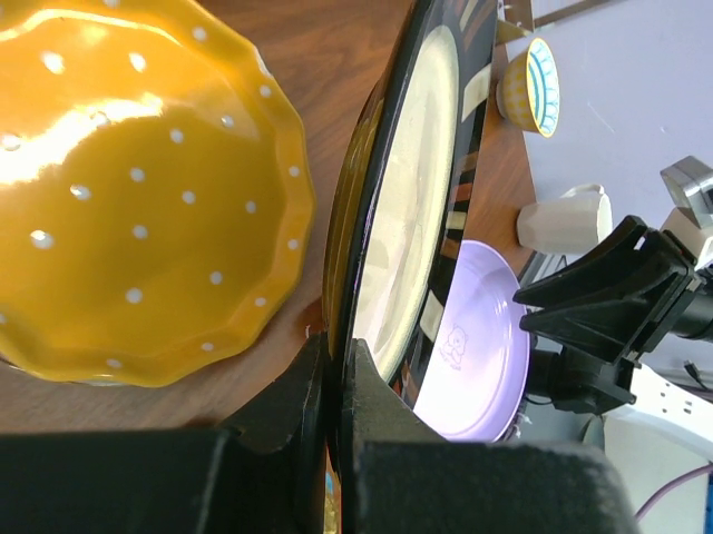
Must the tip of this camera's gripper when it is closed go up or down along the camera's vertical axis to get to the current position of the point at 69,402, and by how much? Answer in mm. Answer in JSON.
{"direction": "down", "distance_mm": 42}

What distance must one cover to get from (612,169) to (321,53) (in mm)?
519

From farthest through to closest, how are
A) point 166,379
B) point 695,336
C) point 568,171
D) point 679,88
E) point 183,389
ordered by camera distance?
point 568,171 > point 679,88 > point 695,336 > point 183,389 > point 166,379

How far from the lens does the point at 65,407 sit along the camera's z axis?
0.216 m

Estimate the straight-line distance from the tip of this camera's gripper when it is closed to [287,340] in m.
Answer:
0.183

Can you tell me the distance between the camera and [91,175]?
0.199m

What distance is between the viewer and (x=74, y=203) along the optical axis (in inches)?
7.66

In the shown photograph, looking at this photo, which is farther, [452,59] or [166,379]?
[166,379]

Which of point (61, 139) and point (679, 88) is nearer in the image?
point (61, 139)

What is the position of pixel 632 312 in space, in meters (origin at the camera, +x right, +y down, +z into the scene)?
(0.209, 0.032, 0.334)

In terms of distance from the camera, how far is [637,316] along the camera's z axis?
335 mm

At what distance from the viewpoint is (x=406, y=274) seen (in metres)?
0.218

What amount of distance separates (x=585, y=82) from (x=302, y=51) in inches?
18.72

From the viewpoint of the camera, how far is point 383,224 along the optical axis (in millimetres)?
175

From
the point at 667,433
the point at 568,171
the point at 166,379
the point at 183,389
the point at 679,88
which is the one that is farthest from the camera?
the point at 568,171

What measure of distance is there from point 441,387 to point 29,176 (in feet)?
1.130

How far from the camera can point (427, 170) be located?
20.3cm

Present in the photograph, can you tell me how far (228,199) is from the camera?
25.3 cm

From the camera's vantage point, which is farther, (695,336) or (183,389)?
(695,336)

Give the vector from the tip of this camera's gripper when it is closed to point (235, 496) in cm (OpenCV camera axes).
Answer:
(-0.3, -0.4, -11.0)

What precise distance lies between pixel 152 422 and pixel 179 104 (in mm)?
179

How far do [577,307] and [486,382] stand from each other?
0.475ft

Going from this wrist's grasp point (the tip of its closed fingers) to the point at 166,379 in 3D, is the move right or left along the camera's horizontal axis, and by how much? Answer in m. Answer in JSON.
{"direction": "left", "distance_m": 0.089}

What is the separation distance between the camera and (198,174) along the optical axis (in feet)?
0.782

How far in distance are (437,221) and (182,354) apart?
0.504ft

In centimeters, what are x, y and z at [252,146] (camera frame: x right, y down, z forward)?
(-6.7, -7.5, 26.2)

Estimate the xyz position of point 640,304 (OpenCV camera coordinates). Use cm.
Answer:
(21.1, 2.6, 32.9)
